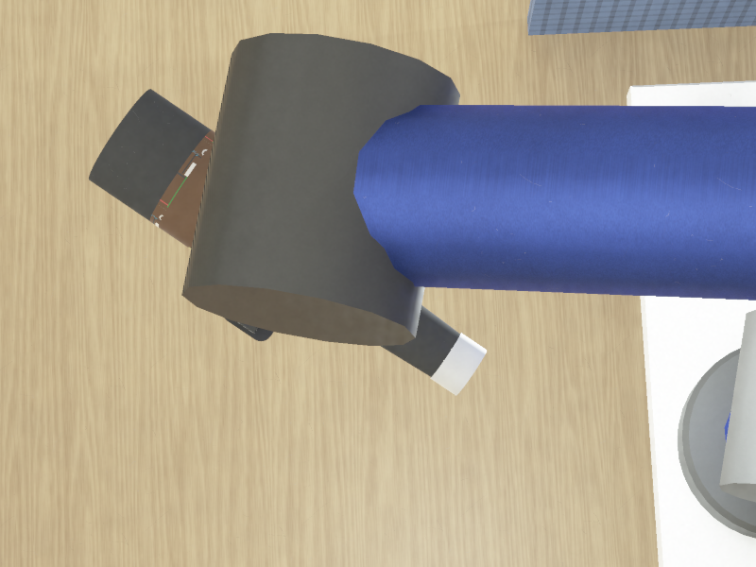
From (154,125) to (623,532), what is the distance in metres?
1.20

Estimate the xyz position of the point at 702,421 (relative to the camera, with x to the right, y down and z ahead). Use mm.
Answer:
(221, 94, 1481)

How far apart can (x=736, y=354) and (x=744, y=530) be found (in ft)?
0.39

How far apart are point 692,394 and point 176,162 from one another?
48.3cm

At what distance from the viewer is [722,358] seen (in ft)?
4.90

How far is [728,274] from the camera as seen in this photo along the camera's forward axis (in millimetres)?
858

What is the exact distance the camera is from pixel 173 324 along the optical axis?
7.531 ft

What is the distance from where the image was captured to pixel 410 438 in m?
2.27

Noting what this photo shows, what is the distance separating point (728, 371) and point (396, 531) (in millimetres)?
817

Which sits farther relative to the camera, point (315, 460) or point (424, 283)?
point (315, 460)

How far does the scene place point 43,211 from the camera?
91.37 inches

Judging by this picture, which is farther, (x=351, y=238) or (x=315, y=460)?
(x=315, y=460)

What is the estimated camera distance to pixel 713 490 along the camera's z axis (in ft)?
4.83

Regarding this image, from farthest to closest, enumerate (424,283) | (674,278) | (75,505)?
(75,505) > (424,283) > (674,278)

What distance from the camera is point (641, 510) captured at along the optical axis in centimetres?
225.4

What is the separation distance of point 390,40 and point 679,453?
0.96 meters

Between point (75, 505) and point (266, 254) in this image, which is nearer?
point (266, 254)

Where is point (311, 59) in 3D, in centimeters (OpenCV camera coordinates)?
(-2.8, -9.4, 91.8)

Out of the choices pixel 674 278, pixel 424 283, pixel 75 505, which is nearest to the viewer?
pixel 674 278

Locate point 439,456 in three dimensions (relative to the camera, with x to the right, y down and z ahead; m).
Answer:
(0.064, 0.180, 2.266)

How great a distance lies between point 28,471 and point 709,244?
59.49 inches

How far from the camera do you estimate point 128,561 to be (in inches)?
88.39

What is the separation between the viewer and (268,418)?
2.27m
